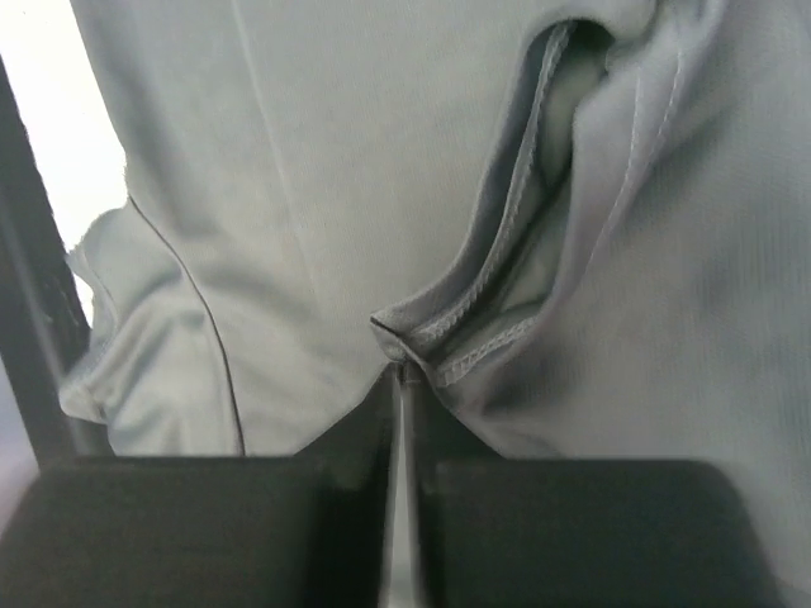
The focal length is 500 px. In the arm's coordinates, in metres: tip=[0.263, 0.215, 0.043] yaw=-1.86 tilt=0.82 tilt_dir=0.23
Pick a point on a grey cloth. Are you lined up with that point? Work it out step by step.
Grey cloth: pixel (615, 309)
Going straight down, the gripper lands at: (419, 362)
Gap right in the picture ≈ 0.056 m
Gap up in the picture ≈ 0.020 m
Picture right, in the arm's axes = (cos(yaw), sin(yaw)) = (cos(-1.86), sin(-1.86)) = (-0.285, -0.958)
Picture up, in the arm's axes = (-sin(yaw), cos(yaw)) = (0.958, -0.285)
Move = gap right × picture right + gap up × picture up = 0.056 × (-0.285, -0.958) + 0.020 × (0.958, -0.285) = (0.003, -0.059) m
Target = tip + move = (0.263, 0.215) + (0.003, -0.059) = (0.266, 0.156) m
Distance to move = √(0.003² + (-0.059)²) = 0.059 m
Lined up (within 0.02 m)? 0.059 ≥ 0.02, so no
